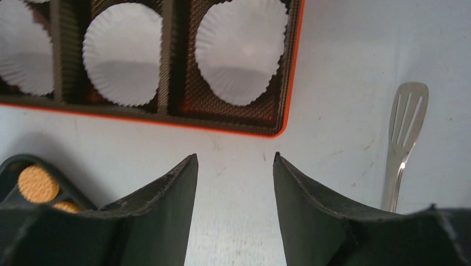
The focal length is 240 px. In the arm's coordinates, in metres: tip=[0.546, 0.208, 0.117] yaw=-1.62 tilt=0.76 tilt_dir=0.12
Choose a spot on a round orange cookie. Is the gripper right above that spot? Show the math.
Round orange cookie: pixel (38, 187)
Spot straight below the gripper: (251, 135)
Offset right in the image ~ -0.255 m
Offset up in the image ~ -0.067 m
Image right, in the arm's axes = (cos(yaw), sin(yaw)) = (cos(-1.62), sin(-1.62)) = (-0.049, -0.999)
Image up, in the arm's axes = (-sin(yaw), cos(yaw)) = (0.999, -0.049)
Move = offset right * image right + offset up * image up = -0.255 * (-0.049, -0.999) + (-0.067) * (0.999, -0.049) = (-0.054, 0.258) m
Goal = tip + move = (0.546, 0.208) + (-0.054, 0.258) = (0.492, 0.466) m
Length of the move = sqrt((-0.054)**2 + 0.258**2) = 0.264 m
Lined up (within 0.02 m)? 0.264 >= 0.02, so no
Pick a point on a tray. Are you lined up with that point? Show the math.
Tray: pixel (185, 105)
Spot straight below the gripper: (251, 135)
Offset right in the image ~ -0.066 m
Offset up in the image ~ 0.031 m
Image right, in the arm's axes = (cos(yaw), sin(yaw)) = (cos(-1.62), sin(-1.62)) = (-0.049, -0.999)
Image up, in the arm's axes = (-sin(yaw), cos(yaw)) = (0.999, -0.049)
Move = offset right * image right + offset up * image up = -0.066 * (-0.049, -0.999) + 0.031 * (0.999, -0.049) = (0.034, 0.064) m
Goal = tip + move = (0.546, 0.208) + (0.034, 0.064) = (0.580, 0.272) m
Length of the move = sqrt(0.034**2 + 0.064**2) = 0.072 m
Lined up (within 0.02 m)? 0.072 >= 0.02, so no
